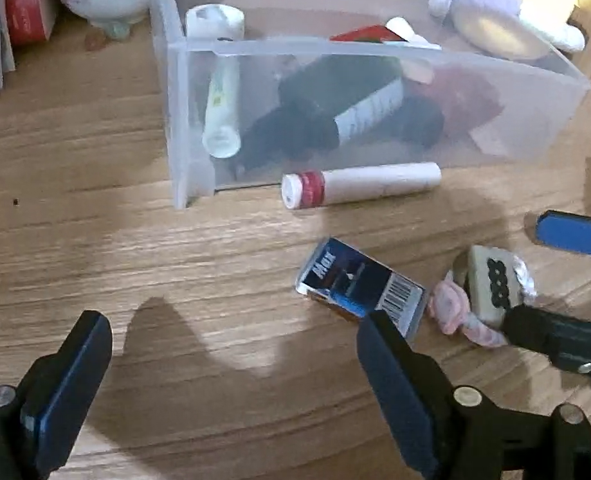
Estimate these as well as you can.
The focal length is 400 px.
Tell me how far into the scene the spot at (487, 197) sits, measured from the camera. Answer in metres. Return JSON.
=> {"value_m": 0.21}
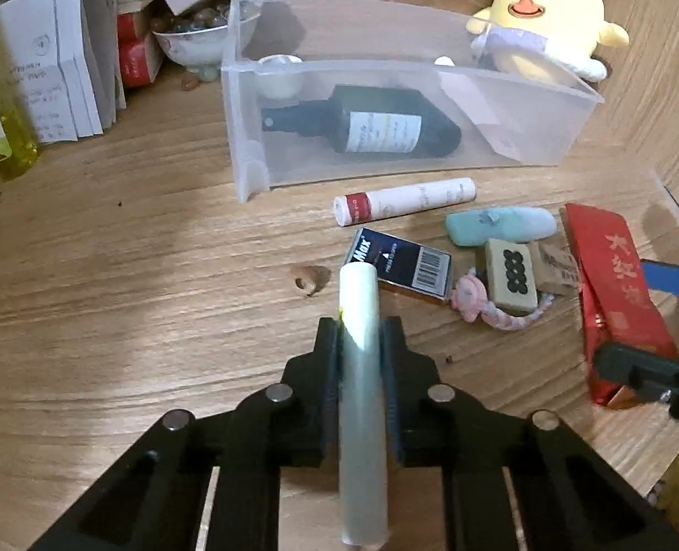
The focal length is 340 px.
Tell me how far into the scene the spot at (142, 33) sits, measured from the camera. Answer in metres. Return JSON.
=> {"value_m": 0.20}
